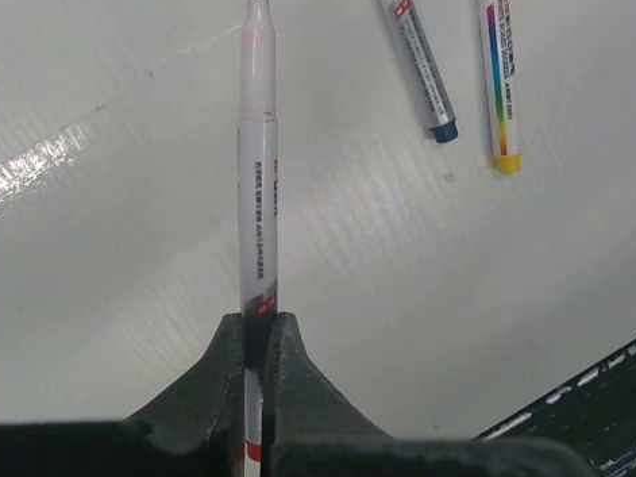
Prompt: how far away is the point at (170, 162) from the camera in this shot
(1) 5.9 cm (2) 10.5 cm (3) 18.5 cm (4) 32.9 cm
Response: 3

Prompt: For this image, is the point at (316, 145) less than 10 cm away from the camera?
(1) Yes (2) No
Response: 2

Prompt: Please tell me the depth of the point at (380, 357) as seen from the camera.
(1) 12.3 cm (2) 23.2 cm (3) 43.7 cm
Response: 2

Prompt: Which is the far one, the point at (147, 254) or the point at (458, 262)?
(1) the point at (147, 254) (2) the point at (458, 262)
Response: 2

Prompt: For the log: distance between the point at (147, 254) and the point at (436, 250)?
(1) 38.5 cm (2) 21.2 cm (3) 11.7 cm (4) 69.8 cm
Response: 3

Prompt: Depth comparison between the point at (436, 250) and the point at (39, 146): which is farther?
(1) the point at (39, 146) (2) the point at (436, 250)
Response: 2

